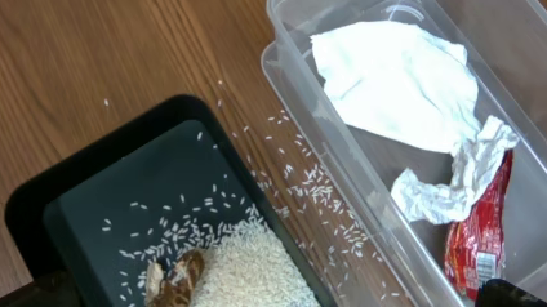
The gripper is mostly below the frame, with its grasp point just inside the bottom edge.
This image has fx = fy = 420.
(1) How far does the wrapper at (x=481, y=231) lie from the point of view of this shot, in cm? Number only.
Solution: 36.0
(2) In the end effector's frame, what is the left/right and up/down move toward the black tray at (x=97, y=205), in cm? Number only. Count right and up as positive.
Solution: (-16.3, -13.8)
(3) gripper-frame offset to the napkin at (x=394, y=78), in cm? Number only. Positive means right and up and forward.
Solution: (10.8, -4.1, 31.2)
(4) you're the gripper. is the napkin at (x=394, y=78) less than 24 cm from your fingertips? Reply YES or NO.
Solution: NO.
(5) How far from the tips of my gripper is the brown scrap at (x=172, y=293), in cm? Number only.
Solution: 27.3
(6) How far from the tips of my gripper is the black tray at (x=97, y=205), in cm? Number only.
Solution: 32.3
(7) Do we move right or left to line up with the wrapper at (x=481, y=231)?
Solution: right
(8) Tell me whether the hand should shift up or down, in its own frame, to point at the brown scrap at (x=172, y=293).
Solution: down
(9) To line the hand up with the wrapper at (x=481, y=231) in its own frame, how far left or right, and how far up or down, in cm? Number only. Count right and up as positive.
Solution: (17.5, -15.0)
